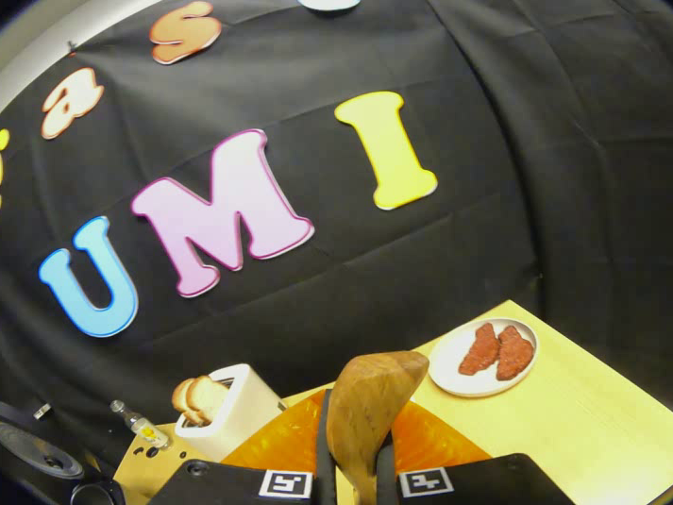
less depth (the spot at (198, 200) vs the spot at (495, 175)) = The spot at (198, 200).
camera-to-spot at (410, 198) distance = 27.1 inches.
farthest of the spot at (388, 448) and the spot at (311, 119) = The spot at (311, 119).
